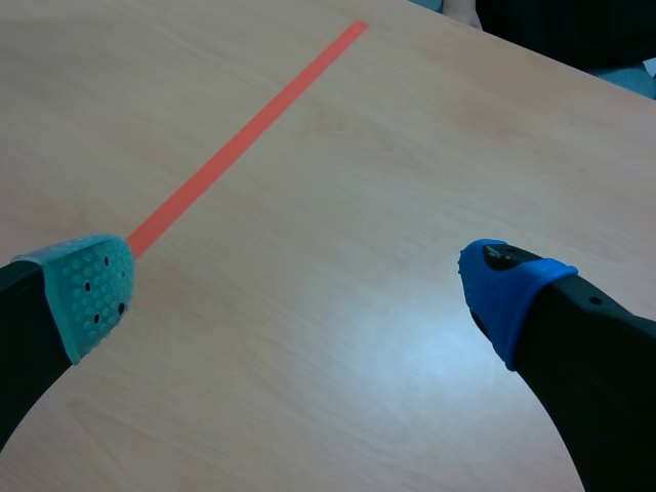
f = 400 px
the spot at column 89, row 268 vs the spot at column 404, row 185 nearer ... the spot at column 89, row 268
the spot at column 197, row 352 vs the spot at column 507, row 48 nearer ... the spot at column 197, row 352
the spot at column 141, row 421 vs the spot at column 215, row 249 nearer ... the spot at column 141, row 421
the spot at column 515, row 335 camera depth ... 9.0 cm
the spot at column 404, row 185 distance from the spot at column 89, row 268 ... 32.8 cm
